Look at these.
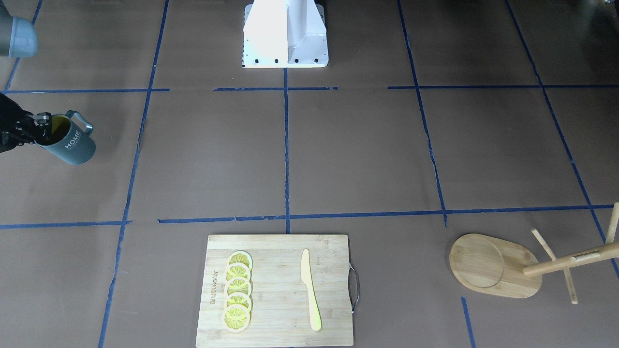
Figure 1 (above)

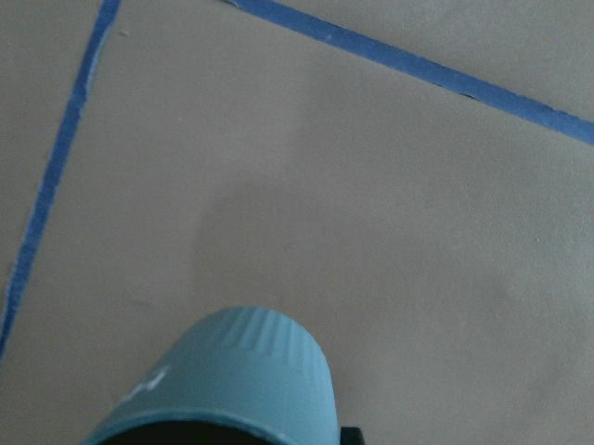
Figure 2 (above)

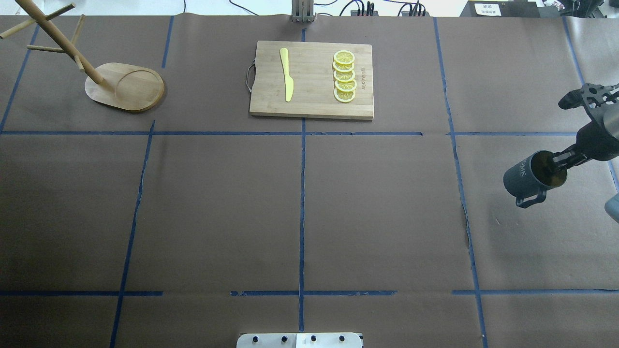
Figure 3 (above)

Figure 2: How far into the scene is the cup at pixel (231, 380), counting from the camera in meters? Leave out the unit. 0.139
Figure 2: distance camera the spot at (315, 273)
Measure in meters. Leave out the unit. 0.249
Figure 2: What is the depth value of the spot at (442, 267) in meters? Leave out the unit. 0.243
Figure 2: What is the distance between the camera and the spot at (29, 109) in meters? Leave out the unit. 0.256
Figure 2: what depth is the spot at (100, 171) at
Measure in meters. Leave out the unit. 0.259
